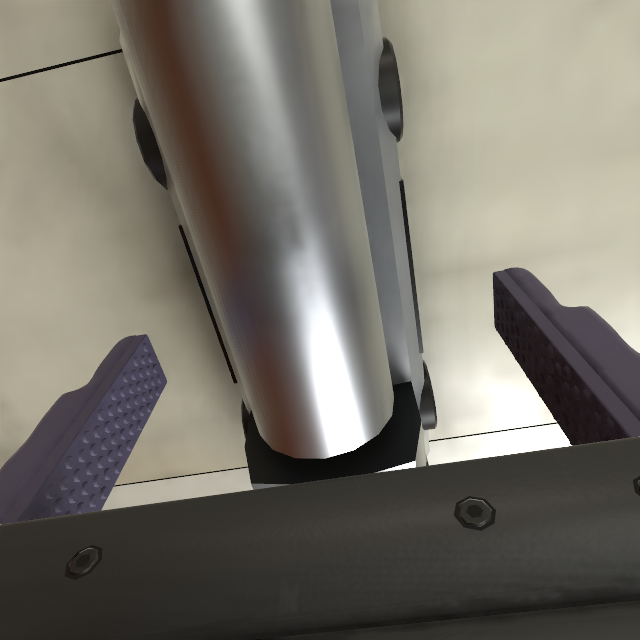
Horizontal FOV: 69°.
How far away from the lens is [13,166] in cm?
17.8

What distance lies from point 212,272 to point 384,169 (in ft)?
0.205

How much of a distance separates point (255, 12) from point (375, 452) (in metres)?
0.125

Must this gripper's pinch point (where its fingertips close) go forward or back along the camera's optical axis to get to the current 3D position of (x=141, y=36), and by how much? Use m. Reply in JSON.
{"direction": "back", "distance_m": 0.058}

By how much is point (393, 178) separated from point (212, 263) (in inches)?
2.63

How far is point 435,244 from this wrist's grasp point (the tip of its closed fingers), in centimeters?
6.9

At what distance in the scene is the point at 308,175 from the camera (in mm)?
106

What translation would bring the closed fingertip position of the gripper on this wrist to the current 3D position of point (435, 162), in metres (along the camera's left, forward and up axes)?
(-0.044, 0.023, 0.062)

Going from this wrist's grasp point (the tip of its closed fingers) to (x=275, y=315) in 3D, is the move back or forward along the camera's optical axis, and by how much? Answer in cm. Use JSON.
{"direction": "back", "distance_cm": 3.4}

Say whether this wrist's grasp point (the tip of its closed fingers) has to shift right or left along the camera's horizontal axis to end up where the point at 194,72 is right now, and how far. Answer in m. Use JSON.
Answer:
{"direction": "left", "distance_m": 0.025}

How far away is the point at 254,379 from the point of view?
13.5 cm

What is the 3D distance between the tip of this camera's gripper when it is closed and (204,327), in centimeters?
7.7

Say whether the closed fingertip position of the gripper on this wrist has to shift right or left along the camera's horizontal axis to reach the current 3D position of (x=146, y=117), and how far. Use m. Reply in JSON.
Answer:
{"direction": "left", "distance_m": 0.053}

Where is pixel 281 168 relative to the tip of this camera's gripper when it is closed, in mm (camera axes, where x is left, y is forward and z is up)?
(8, -50, 37)

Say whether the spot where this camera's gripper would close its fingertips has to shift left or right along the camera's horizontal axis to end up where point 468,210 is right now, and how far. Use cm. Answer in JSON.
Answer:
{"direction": "right", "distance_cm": 5.9}

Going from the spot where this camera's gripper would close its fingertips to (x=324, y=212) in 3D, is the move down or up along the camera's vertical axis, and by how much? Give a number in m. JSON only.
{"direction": "up", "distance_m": 0.029}

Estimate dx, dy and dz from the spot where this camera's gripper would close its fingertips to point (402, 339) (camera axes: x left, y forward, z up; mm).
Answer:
(-31, 19, -4)

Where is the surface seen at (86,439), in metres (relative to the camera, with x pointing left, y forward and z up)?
(0.056, 0.113, -0.029)

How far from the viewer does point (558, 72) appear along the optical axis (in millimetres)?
161

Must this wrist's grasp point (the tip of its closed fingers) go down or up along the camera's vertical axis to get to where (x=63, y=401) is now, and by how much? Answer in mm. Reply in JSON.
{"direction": "down", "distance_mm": 18}
